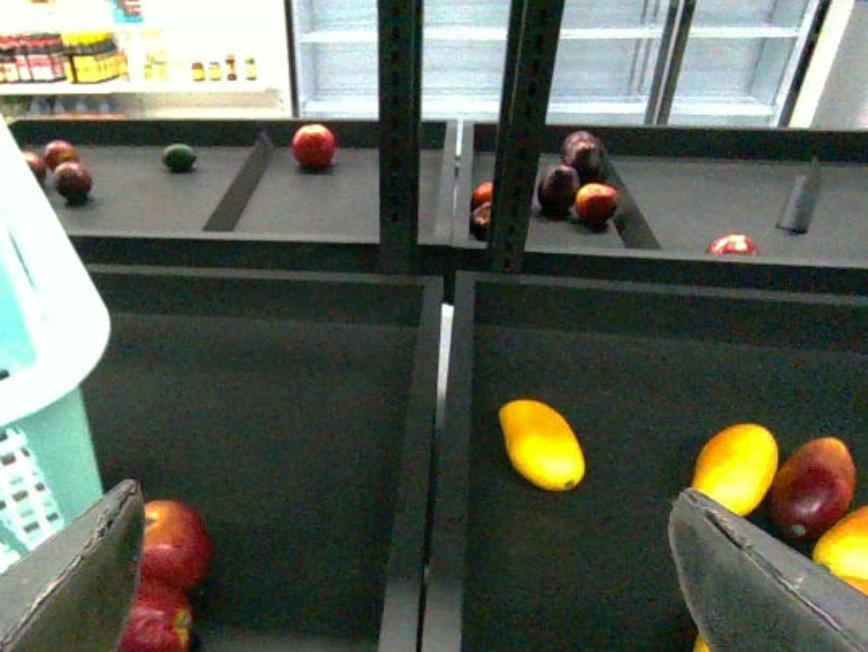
### Moving from the red-green mango to the apple, does the horizontal pixel coordinate increase?
Options: yes | no
no

### Suppose a hand passes sideways just in front of the lens, blocking the red-green mango earlier than the apple. From which side, right or left, did it enter?
Options: right | left
right

### For an observer way out past the red-green mango and the avocado, facing the camera, which would be the foreground object, the red-green mango or the avocado?
Options: the avocado | the red-green mango
the avocado

### If the camera pans right, will the avocado drift toward the middle of the frame?
Options: no | yes
no

